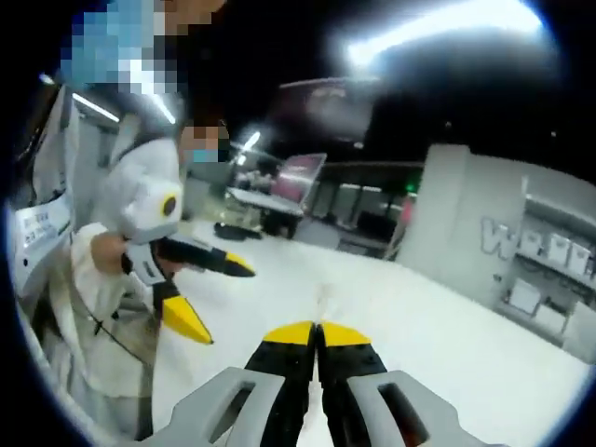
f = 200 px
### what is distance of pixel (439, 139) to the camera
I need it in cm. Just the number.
243.8

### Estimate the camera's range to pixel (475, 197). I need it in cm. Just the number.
202.1

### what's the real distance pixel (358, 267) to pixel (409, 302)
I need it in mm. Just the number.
279

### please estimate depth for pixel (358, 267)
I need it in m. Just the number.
0.767

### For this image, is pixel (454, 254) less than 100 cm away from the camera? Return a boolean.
False

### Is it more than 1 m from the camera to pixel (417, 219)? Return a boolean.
True

